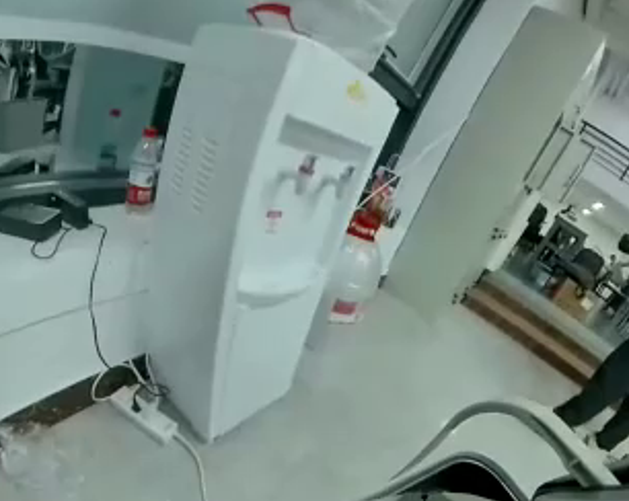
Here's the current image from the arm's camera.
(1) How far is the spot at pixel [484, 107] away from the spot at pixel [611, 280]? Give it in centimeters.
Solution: About 431.4 cm
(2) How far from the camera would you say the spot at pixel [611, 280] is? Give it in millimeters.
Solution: About 3469 mm
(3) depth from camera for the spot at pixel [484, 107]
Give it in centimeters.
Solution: About 151.0 cm
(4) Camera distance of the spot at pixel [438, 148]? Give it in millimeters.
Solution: About 1659 mm
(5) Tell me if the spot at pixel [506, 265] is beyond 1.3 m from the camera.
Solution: Yes
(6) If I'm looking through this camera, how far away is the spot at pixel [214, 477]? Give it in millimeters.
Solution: About 633 mm
